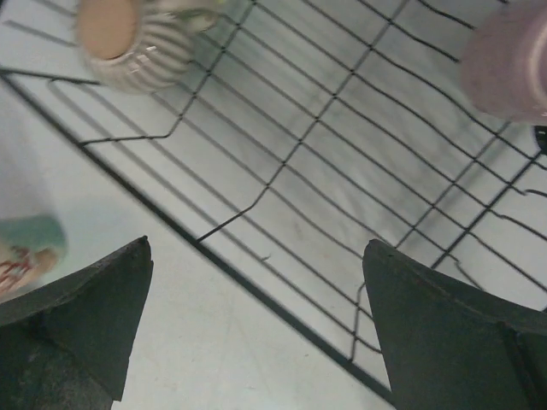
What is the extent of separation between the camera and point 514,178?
33.1 cm

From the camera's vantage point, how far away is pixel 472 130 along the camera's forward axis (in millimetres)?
333

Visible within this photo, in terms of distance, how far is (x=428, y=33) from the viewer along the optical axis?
331mm

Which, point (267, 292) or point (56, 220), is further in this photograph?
point (56, 220)

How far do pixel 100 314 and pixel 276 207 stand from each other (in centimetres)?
29.8

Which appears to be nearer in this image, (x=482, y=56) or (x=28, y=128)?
(x=482, y=56)

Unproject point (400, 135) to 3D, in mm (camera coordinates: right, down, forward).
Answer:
(119, -65, 350)

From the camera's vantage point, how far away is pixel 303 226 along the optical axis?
15.27 inches

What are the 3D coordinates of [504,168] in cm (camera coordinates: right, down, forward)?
(20.4, -3.2, 33.1)

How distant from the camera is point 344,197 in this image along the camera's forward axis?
374 mm

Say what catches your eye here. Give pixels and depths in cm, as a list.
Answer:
- ribbed cup (130, 47): 29.6 cm
- mauve cup (544, 60): 22.3 cm

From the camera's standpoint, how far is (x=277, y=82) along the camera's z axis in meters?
0.364

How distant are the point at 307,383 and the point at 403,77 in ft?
1.099

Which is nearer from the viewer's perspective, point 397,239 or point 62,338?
point 62,338

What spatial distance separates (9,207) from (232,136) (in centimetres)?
32.0

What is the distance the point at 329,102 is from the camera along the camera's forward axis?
1.160ft

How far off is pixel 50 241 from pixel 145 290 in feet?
1.183

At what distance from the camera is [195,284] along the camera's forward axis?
423mm
